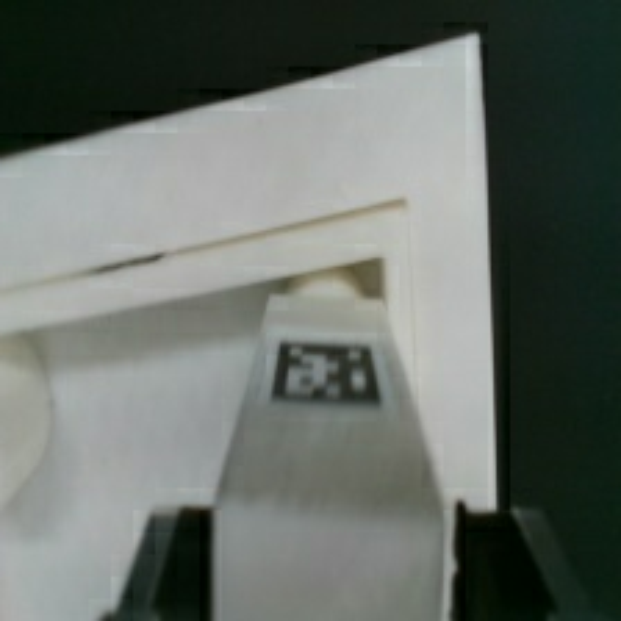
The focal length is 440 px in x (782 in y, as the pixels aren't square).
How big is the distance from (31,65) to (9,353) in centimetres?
5.4

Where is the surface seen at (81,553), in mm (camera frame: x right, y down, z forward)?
(-87, 52, 163)

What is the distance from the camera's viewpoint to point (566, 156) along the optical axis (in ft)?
0.46

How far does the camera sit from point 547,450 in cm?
15.1

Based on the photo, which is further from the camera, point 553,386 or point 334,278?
point 553,386

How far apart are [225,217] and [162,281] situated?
21 mm

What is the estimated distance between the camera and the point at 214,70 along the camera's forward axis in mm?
141

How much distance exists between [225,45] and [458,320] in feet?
0.28

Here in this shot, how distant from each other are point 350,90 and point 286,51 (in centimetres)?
3.6

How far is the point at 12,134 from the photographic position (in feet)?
0.48

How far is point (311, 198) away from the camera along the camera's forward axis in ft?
0.38

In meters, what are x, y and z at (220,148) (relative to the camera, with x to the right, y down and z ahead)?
(-0.025, -0.023, 0.116)

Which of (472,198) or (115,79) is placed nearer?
(472,198)

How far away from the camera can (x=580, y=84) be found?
0.447 feet

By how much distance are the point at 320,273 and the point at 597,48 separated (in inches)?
3.73

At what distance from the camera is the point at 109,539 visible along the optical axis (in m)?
0.16

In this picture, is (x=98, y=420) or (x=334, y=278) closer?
(x=334, y=278)

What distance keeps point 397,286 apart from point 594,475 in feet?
0.29

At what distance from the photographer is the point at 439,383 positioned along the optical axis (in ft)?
0.40

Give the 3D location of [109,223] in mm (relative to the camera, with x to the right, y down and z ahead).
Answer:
(-56, -13, 120)

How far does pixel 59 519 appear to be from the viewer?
0.531 ft
